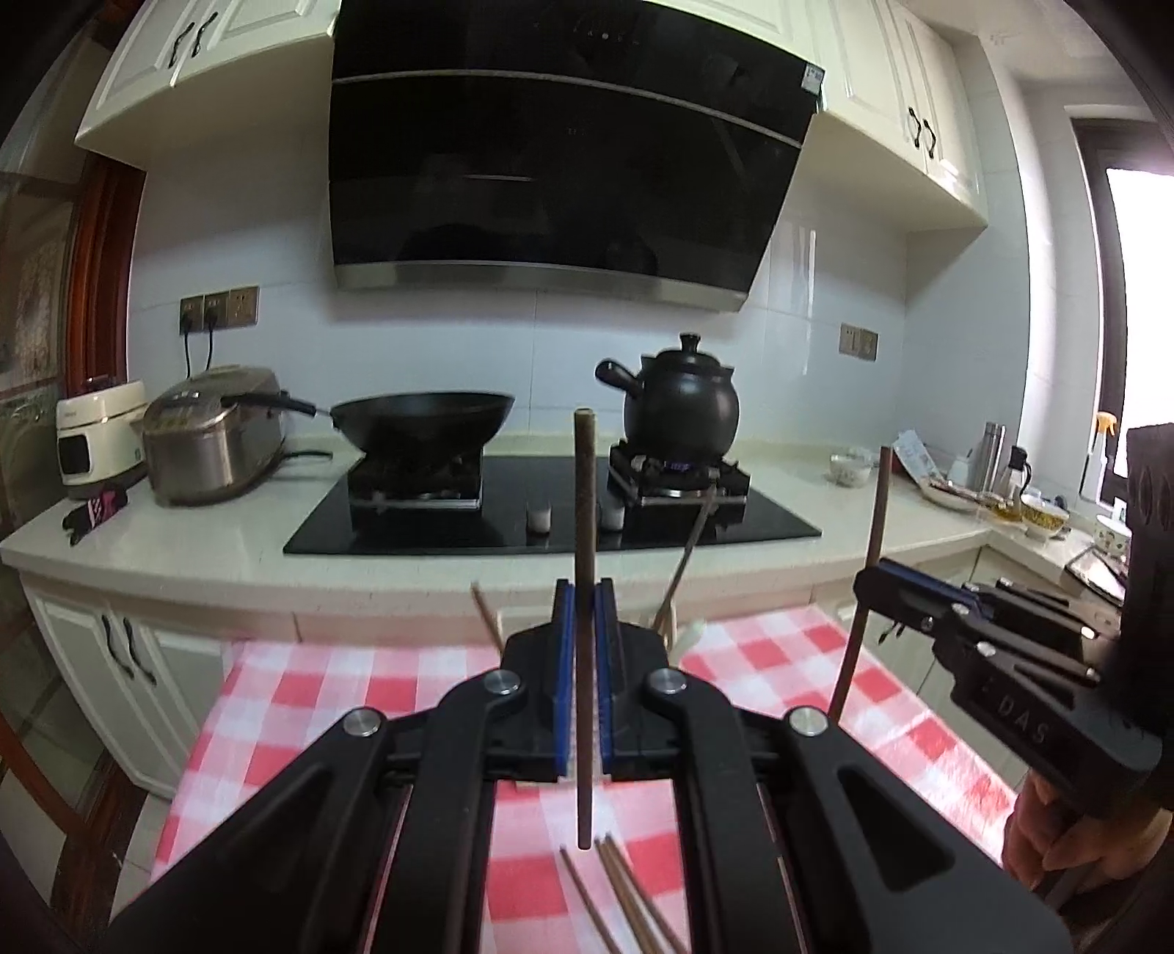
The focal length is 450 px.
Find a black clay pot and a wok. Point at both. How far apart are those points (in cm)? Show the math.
Black clay pot: pixel (682, 398), depth ≈ 72.1 cm
Wok: pixel (425, 428), depth ≈ 60.5 cm
Offset in the image plane ≈ 38.7 cm
Depth offset = 72.1 - 60.5 = 11.6 cm
Distance = √(offset in the image plane² + depth offset²) = √(38.7² + 11.6²) = 40.4 cm
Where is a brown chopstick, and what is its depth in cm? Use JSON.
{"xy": [609, 842], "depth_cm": 27.5}
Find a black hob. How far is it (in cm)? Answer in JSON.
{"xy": [344, 525], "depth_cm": 57.0}
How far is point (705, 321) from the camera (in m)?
1.06
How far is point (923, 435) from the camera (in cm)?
116.4
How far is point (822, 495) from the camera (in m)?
0.87
